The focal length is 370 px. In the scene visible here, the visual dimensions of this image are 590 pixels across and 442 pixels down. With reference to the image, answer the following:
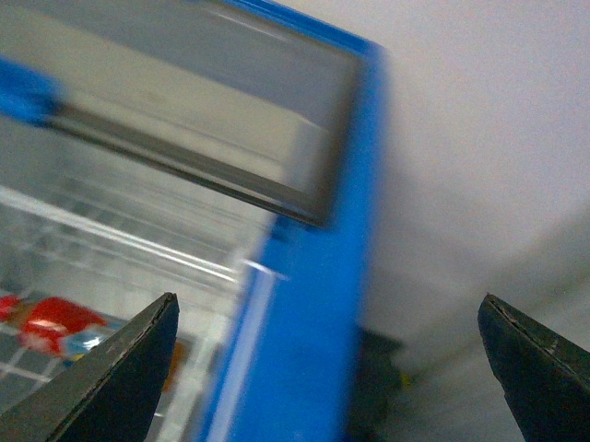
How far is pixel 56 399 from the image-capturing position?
65 millimetres

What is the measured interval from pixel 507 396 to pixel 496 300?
24mm

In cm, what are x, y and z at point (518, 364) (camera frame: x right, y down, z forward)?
(5.2, 3.3, 8.5)

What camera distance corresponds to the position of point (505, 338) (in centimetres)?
8.9

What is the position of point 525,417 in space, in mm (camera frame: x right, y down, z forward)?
(53, 45, 85)

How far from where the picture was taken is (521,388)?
8.5 cm

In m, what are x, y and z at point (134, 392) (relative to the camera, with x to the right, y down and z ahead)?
(-0.035, 0.036, 0.079)

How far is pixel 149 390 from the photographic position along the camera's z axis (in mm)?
86

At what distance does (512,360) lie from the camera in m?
0.09

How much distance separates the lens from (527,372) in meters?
0.08

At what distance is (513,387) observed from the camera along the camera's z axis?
8.8 centimetres

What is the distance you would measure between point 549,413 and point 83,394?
3.67 inches

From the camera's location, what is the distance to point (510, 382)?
8.9 cm

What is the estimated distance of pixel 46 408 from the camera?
63 mm
